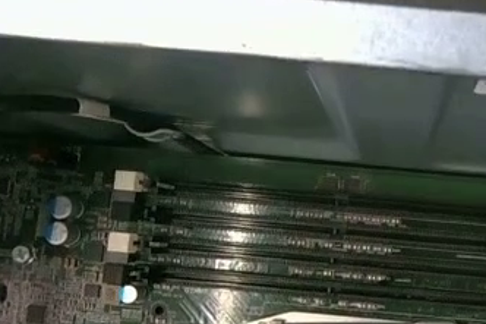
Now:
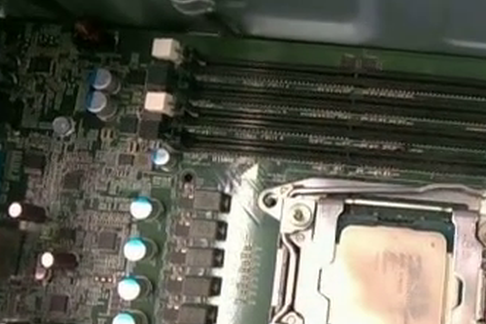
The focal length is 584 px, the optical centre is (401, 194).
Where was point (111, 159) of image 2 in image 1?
[77, 289]
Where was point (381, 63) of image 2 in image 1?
[365, 184]
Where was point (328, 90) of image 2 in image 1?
[308, 214]
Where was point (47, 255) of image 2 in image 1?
out of view
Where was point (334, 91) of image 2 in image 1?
[314, 217]
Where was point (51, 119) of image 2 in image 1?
[11, 247]
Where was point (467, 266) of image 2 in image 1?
out of view
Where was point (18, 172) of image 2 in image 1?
out of view
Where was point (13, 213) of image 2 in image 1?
out of view
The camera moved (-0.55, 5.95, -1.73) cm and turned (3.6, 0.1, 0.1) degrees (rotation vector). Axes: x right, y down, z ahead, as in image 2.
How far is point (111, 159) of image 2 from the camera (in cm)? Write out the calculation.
In image 1: (77, 289)
Lens distortion: small
Without the rotation = (77, 289) rotated by (-3.6, -0.1, -0.1) degrees = (72, 328)
Disparity in y = 328 - 159 = 169 px
Pixels from centre = 328 - 194 = 134 px
Depth = (focal length * move down - pixels from centre * move ahead) / disparity = (584 * 5.95 - 134 * (-1.73)) / 169 = (3474.8 - (-231.82)) / 169 = 3706.62 / 169 = 21.9 cm
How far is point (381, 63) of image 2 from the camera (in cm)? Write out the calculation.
In image 1: (365, 184)
Lens distortion: small
Without the rotation = (365, 184) rotated by (-3.6, -0.1, -0.1) degrees = (364, 221)
Disparity in y = 221 - 63 = 158 px
Pixels from centre = 221 - 194 = 27 px
Depth = (focal length * move down - pixels from centre * move ahead) / disparity = (584 * 5.95 - 27 * (-1.73)) / 158 = (3474.8 - (-46.71)) / 158 = 3521.51 / 158 = 22.3 cm
